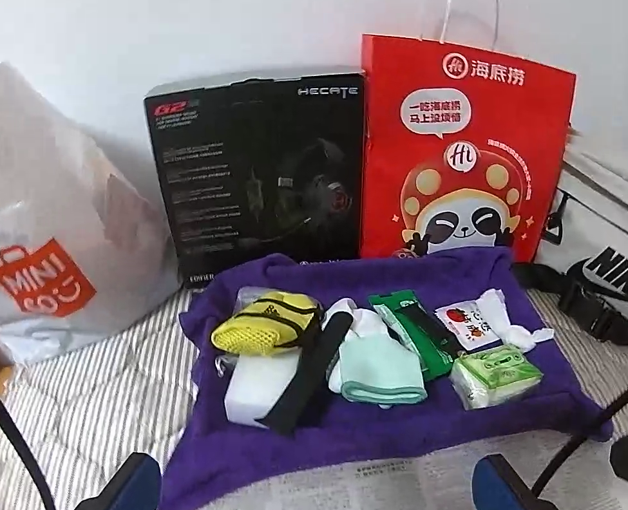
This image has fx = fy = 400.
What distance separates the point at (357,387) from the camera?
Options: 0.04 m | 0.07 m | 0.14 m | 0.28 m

0.28 m

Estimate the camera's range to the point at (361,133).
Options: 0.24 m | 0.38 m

0.38 m

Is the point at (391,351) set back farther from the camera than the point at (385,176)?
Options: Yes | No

No

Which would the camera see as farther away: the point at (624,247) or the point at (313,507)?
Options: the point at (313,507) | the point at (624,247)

the point at (624,247)

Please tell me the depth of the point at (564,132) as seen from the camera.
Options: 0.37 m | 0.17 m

0.37 m

